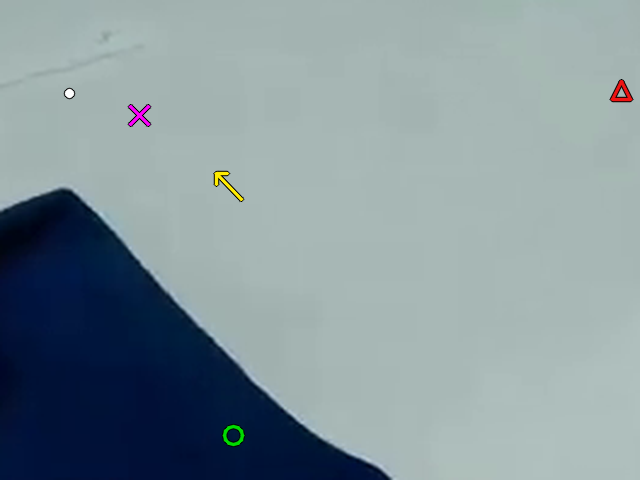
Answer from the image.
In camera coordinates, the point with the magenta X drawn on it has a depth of 26.8 cm.
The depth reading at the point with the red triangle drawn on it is 27.8 cm.
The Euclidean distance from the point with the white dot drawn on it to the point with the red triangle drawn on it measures 35.8 cm.
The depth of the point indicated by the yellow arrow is 22.5 cm.
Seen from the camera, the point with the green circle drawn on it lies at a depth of 13.4 cm.
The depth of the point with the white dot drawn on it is 29.8 cm.
